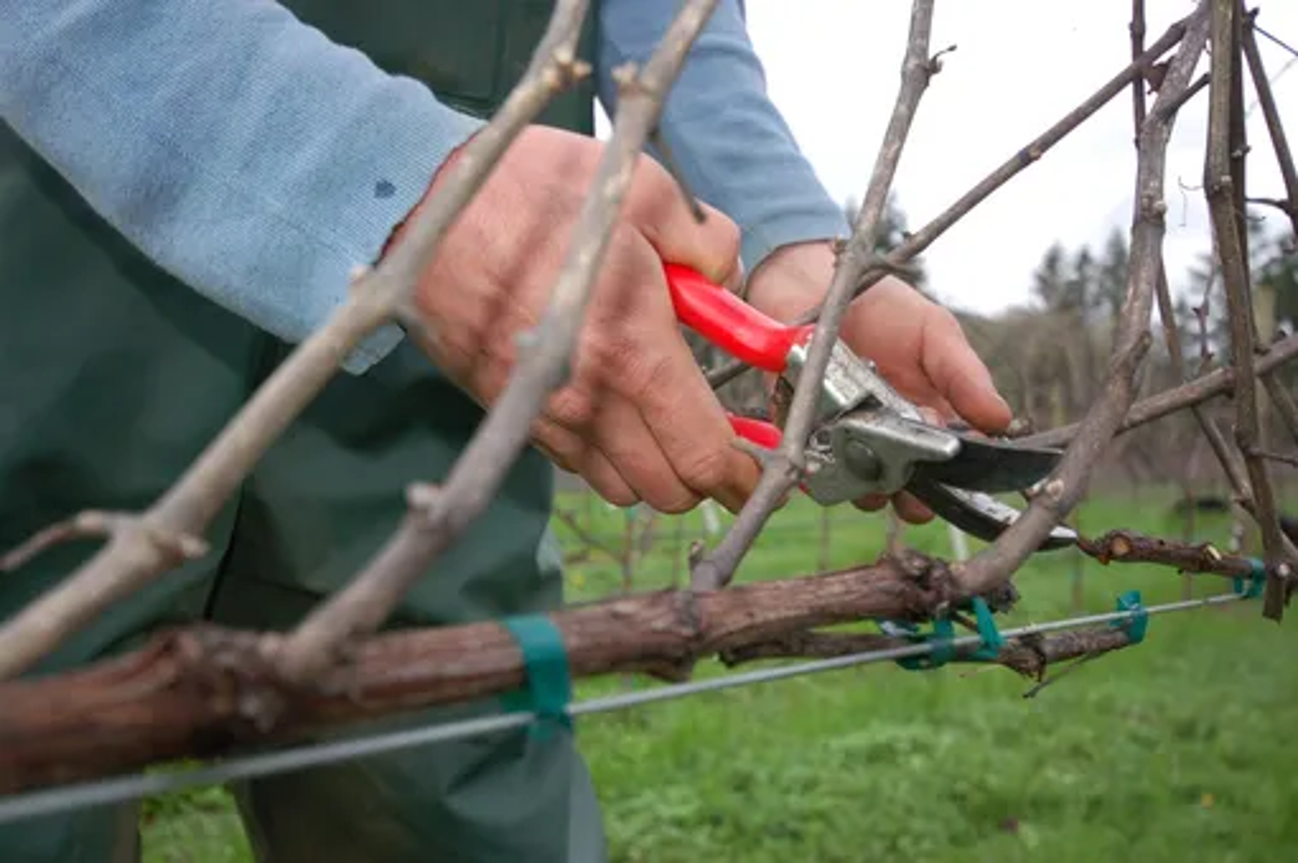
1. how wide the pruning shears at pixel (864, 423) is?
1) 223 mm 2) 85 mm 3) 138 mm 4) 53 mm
4
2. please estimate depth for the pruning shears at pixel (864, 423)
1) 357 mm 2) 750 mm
2
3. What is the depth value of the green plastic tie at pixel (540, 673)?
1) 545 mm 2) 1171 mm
1
